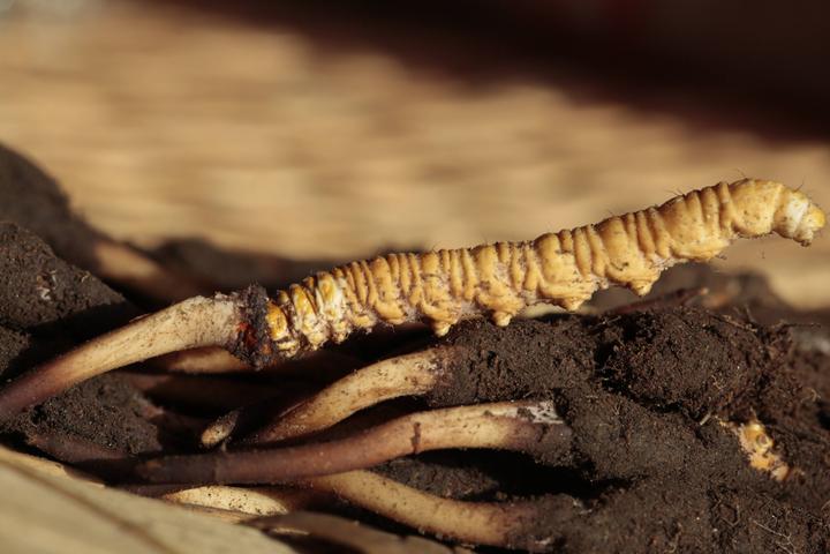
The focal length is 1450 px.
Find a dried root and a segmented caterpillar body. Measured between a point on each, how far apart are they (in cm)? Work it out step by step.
Dried root: pixel (379, 447), depth ≈ 9.9 cm
Segmented caterpillar body: pixel (520, 271), depth ≈ 10.3 cm
Offset in the image plane ≈ 1.5 cm
Depth offset = 10.3 - 9.9 = 0.4 cm
Distance = sqrt(offset in the image plane^2 + depth offset^2) = sqrt(1.5^2 + 0.4^2) = 1.6 cm
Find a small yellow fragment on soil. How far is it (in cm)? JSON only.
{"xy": [760, 448], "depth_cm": 10.8}
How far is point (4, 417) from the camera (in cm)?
9.9
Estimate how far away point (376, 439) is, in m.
0.099
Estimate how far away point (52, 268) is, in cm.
10.7
